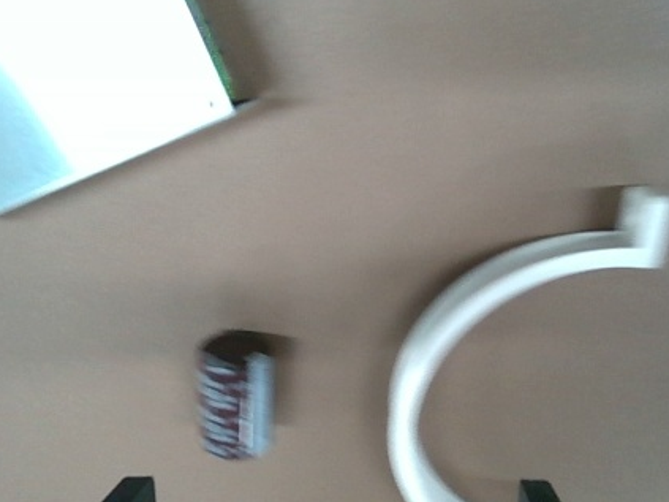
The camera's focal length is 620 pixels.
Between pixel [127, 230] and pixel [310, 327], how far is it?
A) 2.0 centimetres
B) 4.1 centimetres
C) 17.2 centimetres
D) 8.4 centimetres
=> D)
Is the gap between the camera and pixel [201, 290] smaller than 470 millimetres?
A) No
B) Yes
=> B)
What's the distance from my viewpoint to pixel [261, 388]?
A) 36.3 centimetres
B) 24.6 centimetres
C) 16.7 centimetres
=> B)
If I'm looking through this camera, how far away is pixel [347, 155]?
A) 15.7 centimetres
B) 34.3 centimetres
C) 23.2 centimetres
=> C)
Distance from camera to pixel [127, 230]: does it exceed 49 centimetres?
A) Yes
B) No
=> B)
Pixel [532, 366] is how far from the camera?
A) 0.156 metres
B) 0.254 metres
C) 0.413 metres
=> B)
